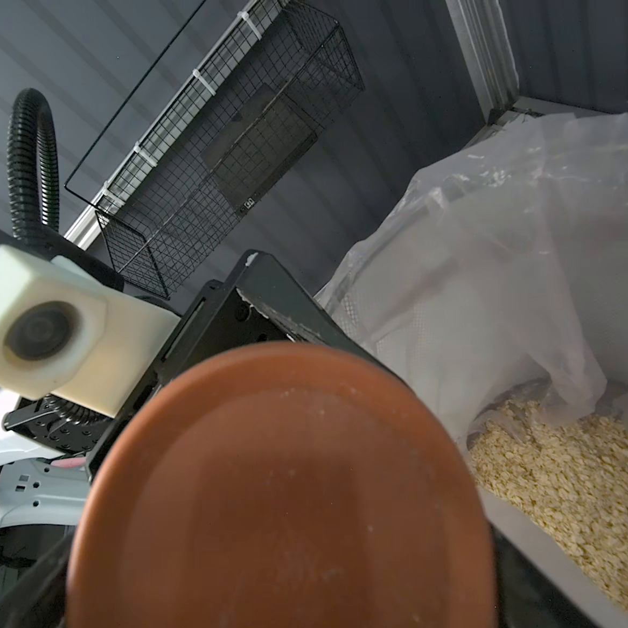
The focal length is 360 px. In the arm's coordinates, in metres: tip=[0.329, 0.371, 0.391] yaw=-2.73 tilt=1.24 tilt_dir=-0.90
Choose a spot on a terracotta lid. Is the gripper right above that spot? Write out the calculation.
Terracotta lid: pixel (285, 519)
Spot straight below the gripper: (291, 524)
Offset right in the picture ≈ 0.018 m
Offset up in the picture ≈ -0.006 m
Picture right, in the arm's axes = (cos(yaw), sin(yaw)) = (cos(-2.73), sin(-2.73)) = (-0.916, -0.400)
Picture up, in the arm's axes = (-sin(yaw), cos(yaw)) = (0.400, -0.916)
Move = offset right × picture right + offset up × picture up = 0.018 × (-0.916, -0.400) + (-0.006) × (0.400, -0.916) = (-0.019, -0.002) m
New position = tip + move = (0.329, 0.371) + (-0.019, -0.002) = (0.310, 0.369) m
Distance to move = √((-0.019)² + (-0.002)²) = 0.019 m
Lined up (within 0.02 m)? 0.019 < 0.02, so yes
